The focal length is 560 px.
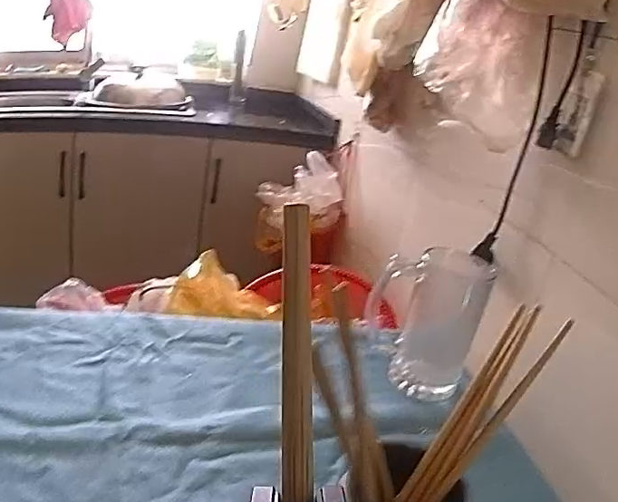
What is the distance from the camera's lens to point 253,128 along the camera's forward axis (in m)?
1.495

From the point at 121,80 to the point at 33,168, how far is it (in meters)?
0.384

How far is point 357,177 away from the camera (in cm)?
138.1

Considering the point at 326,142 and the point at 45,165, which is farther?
the point at 326,142

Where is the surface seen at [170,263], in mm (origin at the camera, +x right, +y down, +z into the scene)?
(-397, 29, 1578)

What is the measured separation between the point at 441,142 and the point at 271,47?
1.101 meters

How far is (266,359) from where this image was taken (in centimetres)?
59.5

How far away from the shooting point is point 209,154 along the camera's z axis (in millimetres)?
1491

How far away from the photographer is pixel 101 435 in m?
0.432

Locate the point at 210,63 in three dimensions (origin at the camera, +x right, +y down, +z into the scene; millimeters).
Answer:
(-347, -690, 1932)

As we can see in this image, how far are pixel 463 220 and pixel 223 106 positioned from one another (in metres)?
1.059

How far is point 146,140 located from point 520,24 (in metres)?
1.028

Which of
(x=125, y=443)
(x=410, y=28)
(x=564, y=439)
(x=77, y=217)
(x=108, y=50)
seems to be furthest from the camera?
(x=108, y=50)

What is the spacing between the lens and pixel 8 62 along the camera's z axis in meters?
1.771

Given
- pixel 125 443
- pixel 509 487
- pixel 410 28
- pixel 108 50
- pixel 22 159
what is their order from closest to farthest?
1. pixel 125 443
2. pixel 509 487
3. pixel 410 28
4. pixel 22 159
5. pixel 108 50

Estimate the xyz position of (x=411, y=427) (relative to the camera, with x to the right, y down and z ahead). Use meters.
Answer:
(0.104, 0.173, 0.529)

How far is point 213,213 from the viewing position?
1554 mm

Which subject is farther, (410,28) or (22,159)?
(22,159)

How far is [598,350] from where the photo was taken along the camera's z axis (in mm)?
590

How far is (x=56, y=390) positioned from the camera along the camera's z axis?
47.1 cm

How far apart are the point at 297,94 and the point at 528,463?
166.7 cm

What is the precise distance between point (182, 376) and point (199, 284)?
38.2cm

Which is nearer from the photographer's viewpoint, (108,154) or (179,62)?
(108,154)
